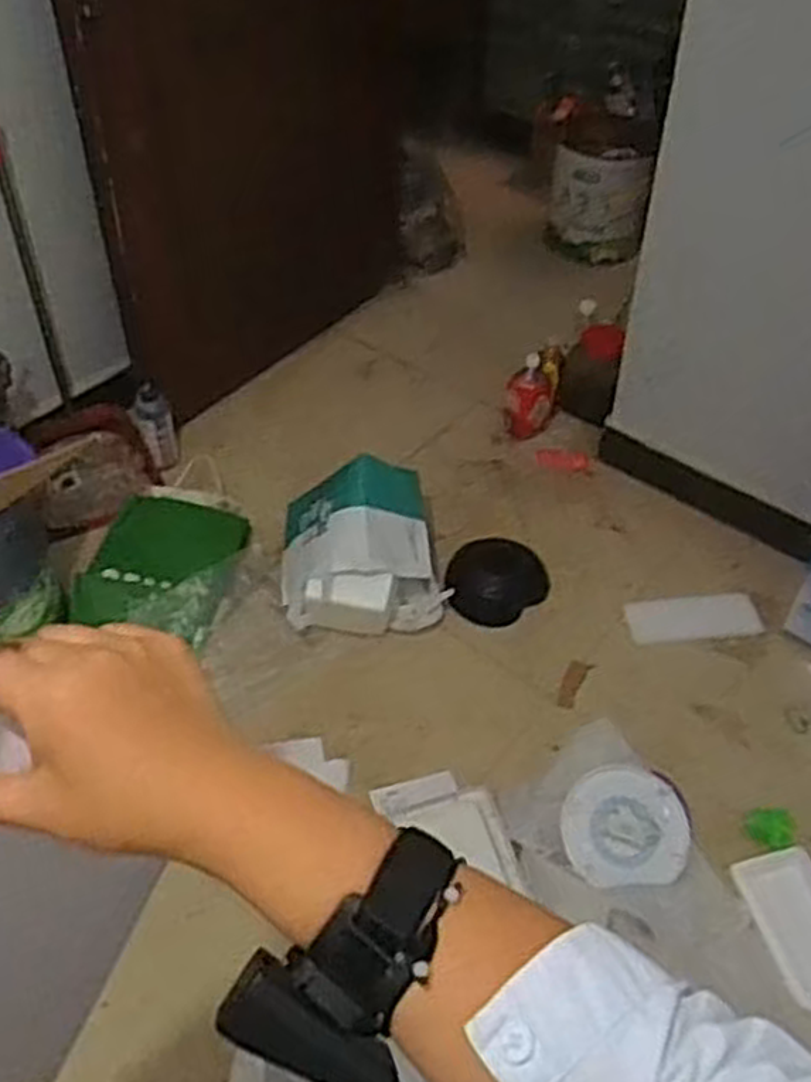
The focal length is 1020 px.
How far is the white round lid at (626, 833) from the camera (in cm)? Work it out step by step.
Endpoints: (559, 828), (692, 828)
Real size ≈ 19.4 cm
Size in pixels = 692 - 559 = 133 px
Distance from the camera = focal length * real size / size in pixels = 1020 * 19.4 / 133 = 148.8 cm
